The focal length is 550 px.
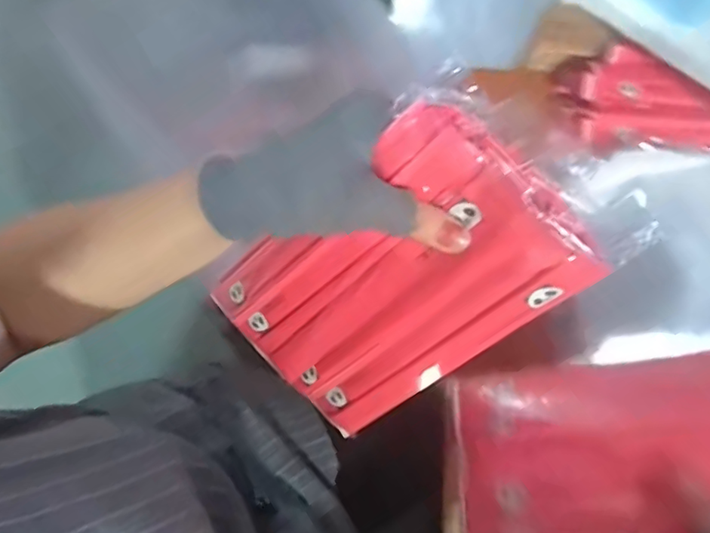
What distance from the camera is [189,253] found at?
1.053 feet

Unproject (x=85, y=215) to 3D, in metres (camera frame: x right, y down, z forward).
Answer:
(-0.156, -0.030, 0.318)

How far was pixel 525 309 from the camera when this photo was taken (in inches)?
11.75

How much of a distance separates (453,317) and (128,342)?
785 millimetres

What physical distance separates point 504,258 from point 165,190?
191 millimetres

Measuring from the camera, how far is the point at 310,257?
1.122ft

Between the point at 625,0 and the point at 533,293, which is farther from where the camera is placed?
the point at 625,0

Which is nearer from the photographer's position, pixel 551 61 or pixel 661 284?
pixel 661 284

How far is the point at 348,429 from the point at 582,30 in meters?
0.43

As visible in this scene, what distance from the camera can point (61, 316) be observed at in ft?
1.12

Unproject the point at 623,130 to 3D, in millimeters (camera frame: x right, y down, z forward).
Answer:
(259, -132, 529)

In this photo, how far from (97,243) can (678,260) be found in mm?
471

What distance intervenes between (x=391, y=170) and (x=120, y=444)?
7.36 inches

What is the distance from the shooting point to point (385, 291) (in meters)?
0.33

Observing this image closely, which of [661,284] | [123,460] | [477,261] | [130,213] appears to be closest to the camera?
[123,460]

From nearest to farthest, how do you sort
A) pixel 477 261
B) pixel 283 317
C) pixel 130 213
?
pixel 477 261 → pixel 130 213 → pixel 283 317

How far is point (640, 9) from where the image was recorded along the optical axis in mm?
441

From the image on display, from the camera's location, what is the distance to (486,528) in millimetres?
349

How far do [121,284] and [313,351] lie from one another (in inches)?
5.15

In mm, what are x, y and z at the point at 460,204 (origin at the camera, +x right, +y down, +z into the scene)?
(54, -32, 284)

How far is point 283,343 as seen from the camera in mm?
396

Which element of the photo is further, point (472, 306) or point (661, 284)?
point (661, 284)

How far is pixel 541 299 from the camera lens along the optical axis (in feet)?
0.96
